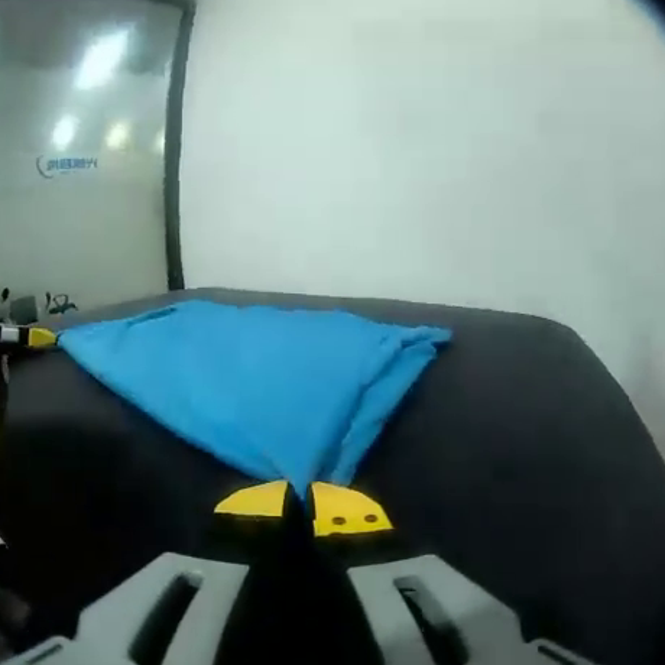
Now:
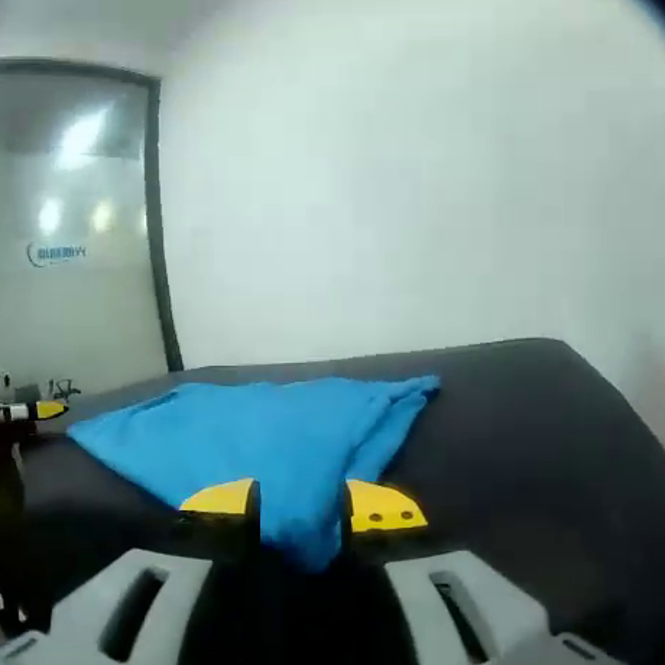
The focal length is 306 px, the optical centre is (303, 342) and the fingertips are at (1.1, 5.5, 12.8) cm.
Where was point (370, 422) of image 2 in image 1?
[380, 364]
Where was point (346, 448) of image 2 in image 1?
[355, 387]
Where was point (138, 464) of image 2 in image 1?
[130, 379]
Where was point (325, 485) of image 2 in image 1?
[334, 423]
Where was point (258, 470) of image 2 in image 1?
[261, 398]
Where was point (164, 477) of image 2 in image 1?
[156, 394]
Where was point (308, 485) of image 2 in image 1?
[319, 415]
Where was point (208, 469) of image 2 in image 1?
[207, 392]
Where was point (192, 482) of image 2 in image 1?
[188, 404]
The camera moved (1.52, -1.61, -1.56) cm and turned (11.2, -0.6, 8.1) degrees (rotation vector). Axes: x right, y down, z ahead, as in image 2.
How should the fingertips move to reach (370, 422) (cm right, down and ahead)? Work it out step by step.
In image 1: (380, 364)
Lens distortion: small
With the camera's turn undone = (380, 364) rotated by (-11.2, 0.6, -8.1) degrees = (393, 414)
Parallax in x = 393 − 370 = 23 px
Pixels from centre = 393 − 303 = 90 px
Depth = (focal length × move right − pixels from centre × move ahead) ÷ parallax = (306 × 1.52 − 90 × (-1.56)) ÷ 23 = (465.12 − (-140.4)) ÷ 23 = 605.52 ÷ 23 = 26.3 cm
Right of the camera ≈ 6.0 cm
Down from the camera ≈ 7.2 cm
Offset = (right, down, depth) − fingertips = (6.0, 7.2, 26.3) − (1.1, 5.5, 12.8) = (4.9, 1.7, 13.5) cm
Between the fingers? no
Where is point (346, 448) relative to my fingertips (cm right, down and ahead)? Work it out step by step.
In image 1: (355, 387)
Lens distortion: small
With the camera's turn undone = (355, 387) rotated by (-11.2, 0.6, -8.1) degrees = (371, 442)
Parallax in x = 371 − 346 = 25 px
Pixels from centre = 371 − 303 = 68 px
Depth = (focal length × move right − pixels from centre × move ahead) ÷ parallax = (306 × 1.52 − 68 × (-1.56)) ÷ 25 = (465.12 − (-106.08)) ÷ 25 = 571.2 ÷ 25 = 22.8 cm
Right of the camera ≈ 3.3 cm
Down from the camera ≈ 8.4 cm
Offset = (right, down, depth) − fingertips = (3.3, 8.4, 22.8) − (1.1, 5.5, 12.8) = (2.2, 2.9, 10.0) cm
Between the fingers? no
